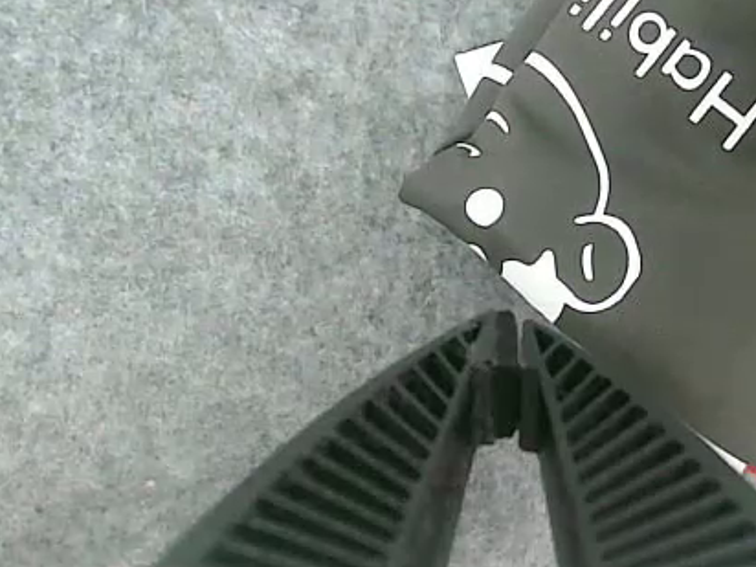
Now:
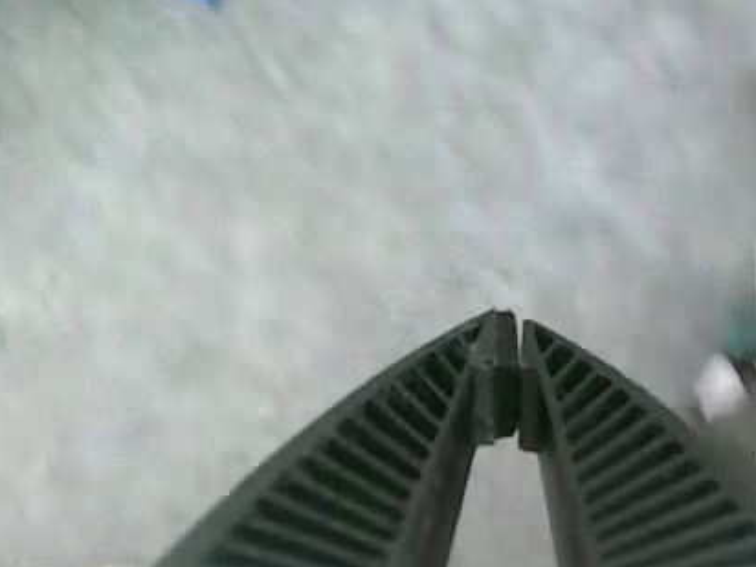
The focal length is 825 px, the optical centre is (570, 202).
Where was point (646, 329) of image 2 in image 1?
[387, 173]
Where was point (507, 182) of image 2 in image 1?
[204, 71]
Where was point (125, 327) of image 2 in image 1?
out of view
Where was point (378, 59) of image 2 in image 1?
out of view
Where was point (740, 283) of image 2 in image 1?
[460, 108]
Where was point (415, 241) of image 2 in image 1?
[131, 150]
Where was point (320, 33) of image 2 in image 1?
out of view
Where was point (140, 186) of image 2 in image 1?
out of view
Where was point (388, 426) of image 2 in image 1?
on the gripper
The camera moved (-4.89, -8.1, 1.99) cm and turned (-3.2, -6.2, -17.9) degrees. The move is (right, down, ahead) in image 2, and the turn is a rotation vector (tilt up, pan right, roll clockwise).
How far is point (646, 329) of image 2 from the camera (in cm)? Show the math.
Same point in image 1: (387, 173)
Lens distortion: small
With the camera's turn undone = (387, 173) rotated by (3.2, 6.2, 17.9) degrees = (501, 88)
Parallax in y = 88 - 329 = -241 px
Pixels from centre = 88 - 202 = -114 px
Depth = (focal length * move down - pixels from centre * move ahead) / parallax = (825 * (-8.1) - (-114) * 1.99) / (-241) = (-6682.5 - (-226.86)) / (-241) = -6455.64 / (-241) = 26.8 cm
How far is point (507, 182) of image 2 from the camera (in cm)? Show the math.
Same point in image 1: (204, 71)
Lens distortion: small
With the camera's turn undone = (204, 71) rotated by (3.2, 6.2, 17.9) degrees = (363, -61)
Parallax in y = -61 - 182 = -243 px
Pixels from centre = -61 - 202 = -263 px
Depth = (focal length * move down - pixels from centre * move ahead) / parallax = (825 * (-8.1) - (-263) * 1.99) / (-243) = (-6682.5 - (-523.37)) / (-243) = -6159.13 / (-243) = 25.3 cm
